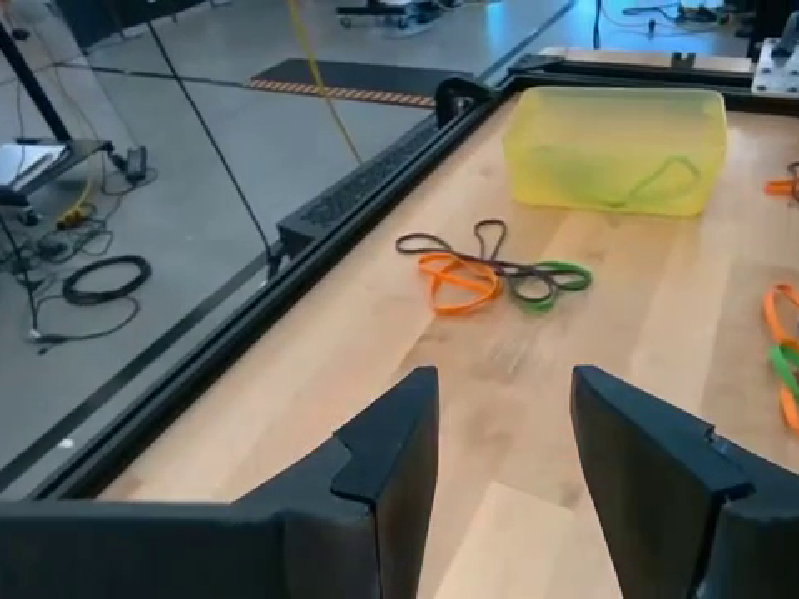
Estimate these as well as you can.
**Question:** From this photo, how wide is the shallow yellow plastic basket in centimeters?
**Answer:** About 17.7 centimeters

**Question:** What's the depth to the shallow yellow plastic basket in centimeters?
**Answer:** About 44.8 centimeters

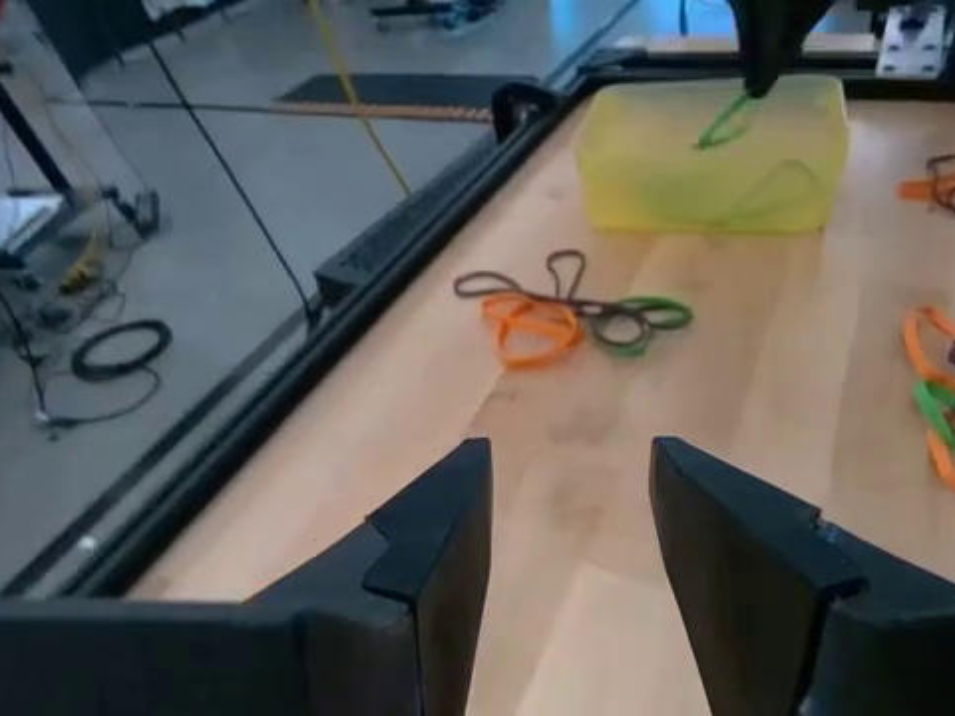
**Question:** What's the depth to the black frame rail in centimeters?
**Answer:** About 66.0 centimeters

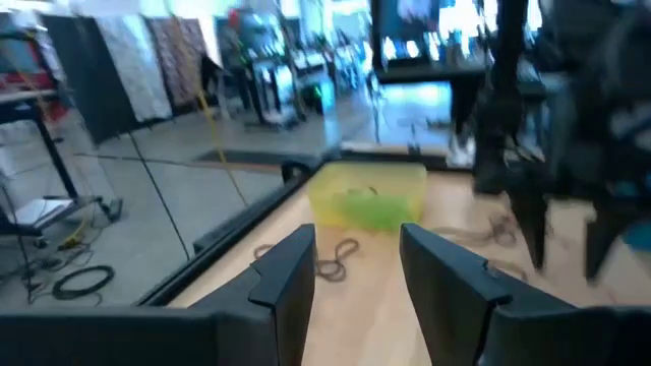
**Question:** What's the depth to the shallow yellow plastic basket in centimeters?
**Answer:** About 51.5 centimeters

